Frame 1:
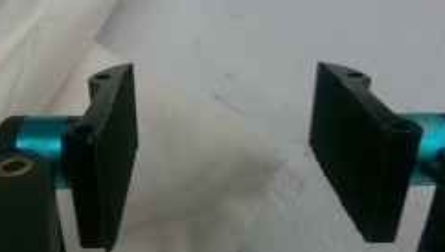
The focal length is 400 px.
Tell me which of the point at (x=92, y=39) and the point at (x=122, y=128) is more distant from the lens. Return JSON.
{"value": "point at (x=92, y=39)"}

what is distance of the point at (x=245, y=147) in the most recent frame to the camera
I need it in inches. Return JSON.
{"value_in": 5.2}

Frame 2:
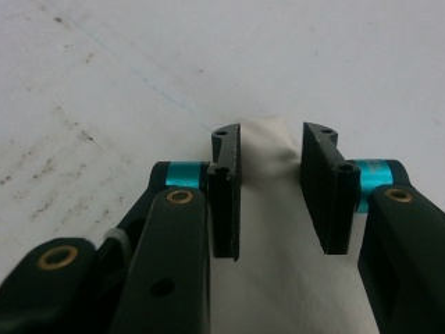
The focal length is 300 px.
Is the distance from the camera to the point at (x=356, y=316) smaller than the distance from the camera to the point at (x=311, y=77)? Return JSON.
{"value": true}

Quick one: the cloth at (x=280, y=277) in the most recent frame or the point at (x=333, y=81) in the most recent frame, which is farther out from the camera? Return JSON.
{"value": "point at (x=333, y=81) in the most recent frame"}

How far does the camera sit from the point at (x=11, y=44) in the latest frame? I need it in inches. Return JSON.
{"value_in": 6.3}

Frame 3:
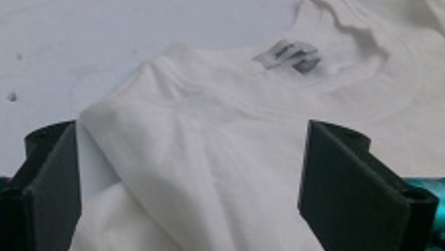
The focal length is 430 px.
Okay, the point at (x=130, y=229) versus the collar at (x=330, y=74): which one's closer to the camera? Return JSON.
{"value": "point at (x=130, y=229)"}

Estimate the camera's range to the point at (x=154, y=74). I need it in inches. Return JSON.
{"value_in": 10.3}

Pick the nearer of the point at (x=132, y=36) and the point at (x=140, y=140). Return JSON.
{"value": "point at (x=140, y=140)"}

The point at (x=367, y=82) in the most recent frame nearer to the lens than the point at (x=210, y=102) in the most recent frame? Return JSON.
{"value": false}

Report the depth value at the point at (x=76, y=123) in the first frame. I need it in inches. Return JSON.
{"value_in": 3.1}

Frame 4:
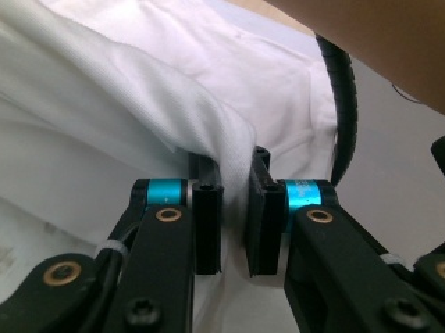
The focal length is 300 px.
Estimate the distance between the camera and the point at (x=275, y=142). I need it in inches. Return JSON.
{"value_in": 11.0}

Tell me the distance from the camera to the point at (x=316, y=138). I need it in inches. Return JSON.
{"value_in": 11.6}

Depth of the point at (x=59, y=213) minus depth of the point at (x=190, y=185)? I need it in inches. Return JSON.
{"value_in": 4.0}

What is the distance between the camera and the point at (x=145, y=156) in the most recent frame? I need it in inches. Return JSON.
{"value_in": 4.9}

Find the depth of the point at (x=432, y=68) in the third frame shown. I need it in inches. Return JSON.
{"value_in": 13.3}

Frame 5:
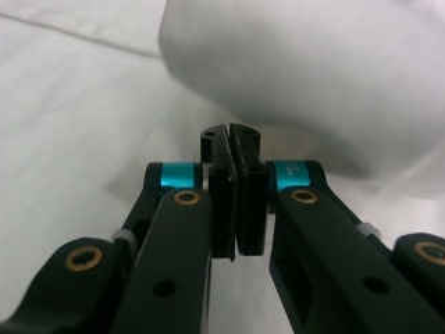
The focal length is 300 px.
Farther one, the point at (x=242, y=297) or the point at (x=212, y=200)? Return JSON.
{"value": "point at (x=242, y=297)"}

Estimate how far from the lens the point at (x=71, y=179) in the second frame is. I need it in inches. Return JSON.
{"value_in": 5.2}

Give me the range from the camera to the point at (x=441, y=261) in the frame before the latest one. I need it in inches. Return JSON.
{"value_in": 2.5}

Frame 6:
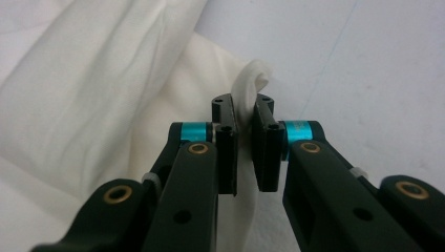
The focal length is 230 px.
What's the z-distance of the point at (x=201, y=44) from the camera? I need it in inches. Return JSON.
{"value_in": 5.1}

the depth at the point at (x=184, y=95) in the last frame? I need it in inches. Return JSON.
{"value_in": 4.6}

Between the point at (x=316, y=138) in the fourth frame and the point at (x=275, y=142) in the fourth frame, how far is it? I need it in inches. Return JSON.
{"value_in": 1.7}

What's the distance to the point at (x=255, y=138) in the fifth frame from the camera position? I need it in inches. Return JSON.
{"value_in": 3.8}

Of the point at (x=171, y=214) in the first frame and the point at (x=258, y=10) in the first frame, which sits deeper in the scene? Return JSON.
{"value": "point at (x=258, y=10) in the first frame"}

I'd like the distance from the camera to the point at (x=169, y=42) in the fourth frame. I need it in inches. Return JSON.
{"value_in": 12.9}

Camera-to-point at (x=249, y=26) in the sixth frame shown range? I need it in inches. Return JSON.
{"value_in": 5.4}

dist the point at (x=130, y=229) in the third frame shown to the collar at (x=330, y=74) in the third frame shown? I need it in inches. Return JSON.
{"value_in": 7.7}

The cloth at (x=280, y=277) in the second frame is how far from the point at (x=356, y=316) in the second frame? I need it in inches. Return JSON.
{"value_in": 1.2}

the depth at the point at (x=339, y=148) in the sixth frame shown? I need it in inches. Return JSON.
{"value_in": 4.2}

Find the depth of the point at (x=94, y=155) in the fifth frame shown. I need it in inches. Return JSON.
{"value_in": 4.6}

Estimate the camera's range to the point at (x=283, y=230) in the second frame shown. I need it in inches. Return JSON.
{"value_in": 4.8}

